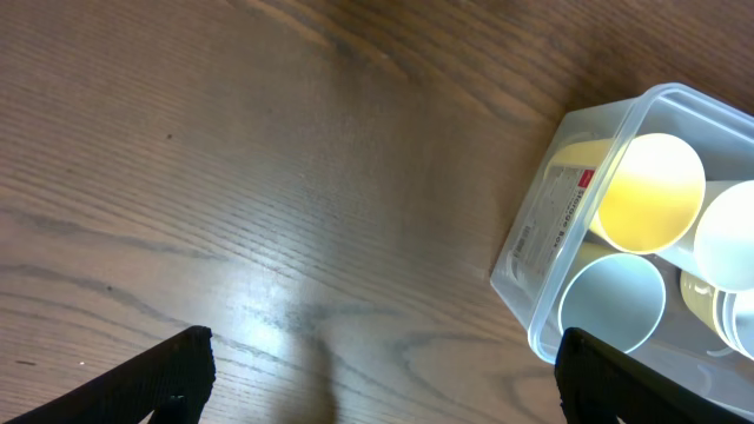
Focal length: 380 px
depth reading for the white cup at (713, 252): 9.9 inches
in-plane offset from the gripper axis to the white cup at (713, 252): right by 8.8 inches / down by 2.4 inches
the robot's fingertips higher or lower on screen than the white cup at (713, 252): lower
